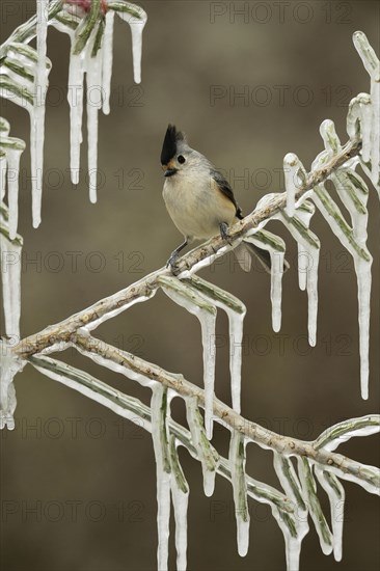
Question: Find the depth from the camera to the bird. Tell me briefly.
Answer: 1.23 metres or so.

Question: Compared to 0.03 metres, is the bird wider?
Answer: yes

